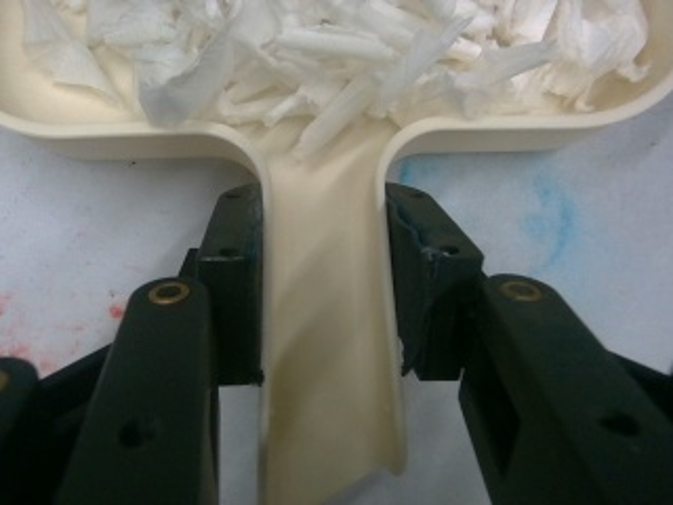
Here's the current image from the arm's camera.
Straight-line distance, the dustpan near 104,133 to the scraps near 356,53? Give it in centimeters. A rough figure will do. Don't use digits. five centimetres
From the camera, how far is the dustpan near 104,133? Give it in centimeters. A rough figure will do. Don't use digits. nine centimetres
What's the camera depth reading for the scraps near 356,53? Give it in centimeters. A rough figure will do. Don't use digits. ten centimetres
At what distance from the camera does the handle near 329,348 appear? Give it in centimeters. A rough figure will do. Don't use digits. ten centimetres
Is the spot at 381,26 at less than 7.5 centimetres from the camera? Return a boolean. false
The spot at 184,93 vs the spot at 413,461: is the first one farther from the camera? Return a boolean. false
